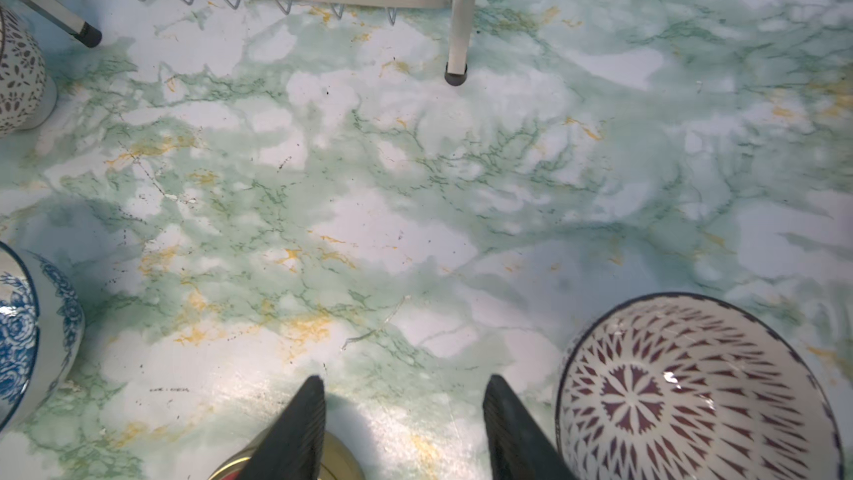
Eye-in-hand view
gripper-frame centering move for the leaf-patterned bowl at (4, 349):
left: 27 cm, then down: 9 cm
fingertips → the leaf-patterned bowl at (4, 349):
30 cm
